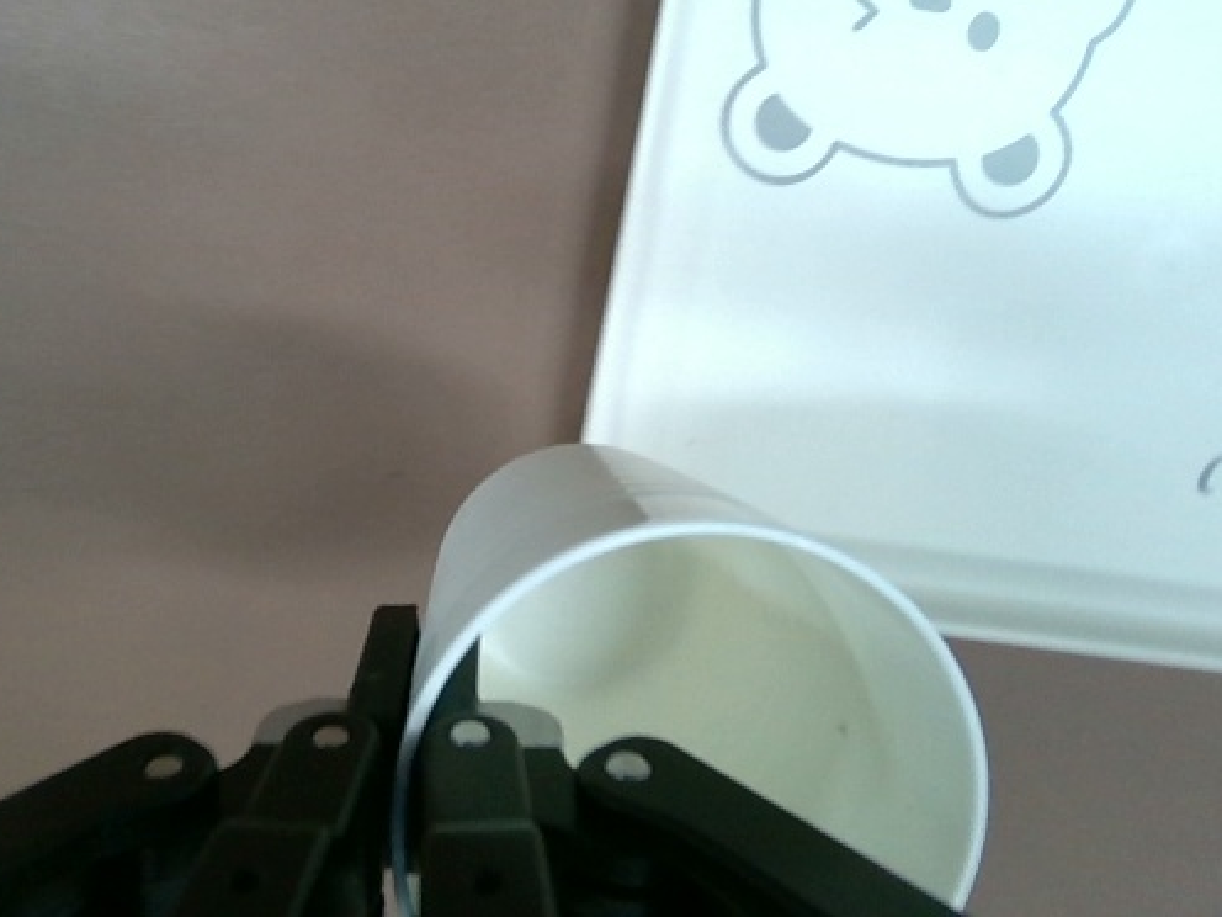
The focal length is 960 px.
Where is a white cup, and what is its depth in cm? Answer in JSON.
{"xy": [631, 602], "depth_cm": 20.2}
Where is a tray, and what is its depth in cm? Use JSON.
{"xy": [937, 301], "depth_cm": 26.0}
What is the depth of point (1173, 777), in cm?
29.6
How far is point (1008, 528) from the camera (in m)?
0.274
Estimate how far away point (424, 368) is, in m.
0.265
